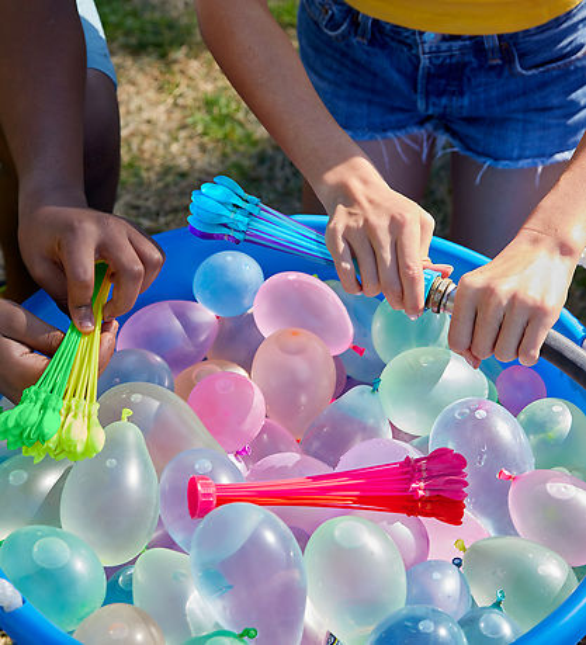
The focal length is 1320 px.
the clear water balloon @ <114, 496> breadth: 71 millimetres
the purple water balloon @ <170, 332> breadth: 67 millimetres
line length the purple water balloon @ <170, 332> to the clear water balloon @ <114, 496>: 242 millimetres
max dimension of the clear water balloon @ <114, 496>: 109 millimetres
